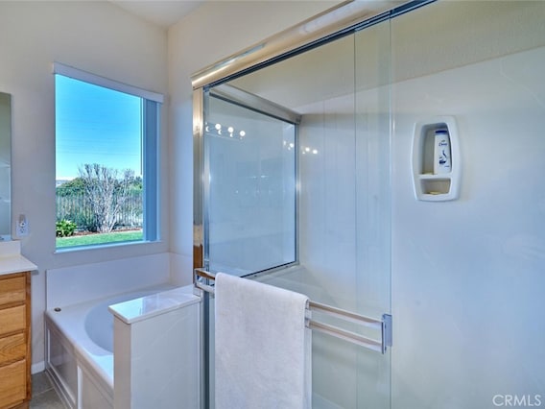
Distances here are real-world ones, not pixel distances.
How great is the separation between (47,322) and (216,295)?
150cm

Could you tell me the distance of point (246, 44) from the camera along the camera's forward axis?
2058 mm

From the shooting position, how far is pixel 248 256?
1.76 m

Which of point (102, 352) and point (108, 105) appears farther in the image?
point (108, 105)

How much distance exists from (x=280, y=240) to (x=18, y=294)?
148 centimetres

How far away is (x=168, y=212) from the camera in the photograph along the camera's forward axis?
105 inches

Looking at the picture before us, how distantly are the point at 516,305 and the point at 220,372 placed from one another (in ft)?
4.16

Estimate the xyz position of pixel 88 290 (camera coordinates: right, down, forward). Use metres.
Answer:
(-1.42, 0.66, 2.14)

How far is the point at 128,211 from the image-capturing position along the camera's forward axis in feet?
8.06

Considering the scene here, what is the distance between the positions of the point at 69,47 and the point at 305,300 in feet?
7.92

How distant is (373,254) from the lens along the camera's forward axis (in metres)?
1.34

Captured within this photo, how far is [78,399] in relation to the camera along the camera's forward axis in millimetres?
1489

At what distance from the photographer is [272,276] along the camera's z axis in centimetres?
164

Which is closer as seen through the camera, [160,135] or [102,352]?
[102,352]

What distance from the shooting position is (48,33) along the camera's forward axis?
1941mm

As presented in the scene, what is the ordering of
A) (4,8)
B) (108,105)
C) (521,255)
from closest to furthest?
(521,255)
(4,8)
(108,105)

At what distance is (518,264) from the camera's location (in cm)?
121

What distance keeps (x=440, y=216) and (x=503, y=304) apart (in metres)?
0.43

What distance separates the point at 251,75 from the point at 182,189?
135 centimetres

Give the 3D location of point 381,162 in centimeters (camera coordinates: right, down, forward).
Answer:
(53, -20, 142)

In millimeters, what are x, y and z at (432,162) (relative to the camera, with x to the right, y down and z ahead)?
(774, -203, 1426)

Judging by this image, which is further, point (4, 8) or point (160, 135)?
point (160, 135)

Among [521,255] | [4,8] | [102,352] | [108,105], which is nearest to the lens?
[521,255]
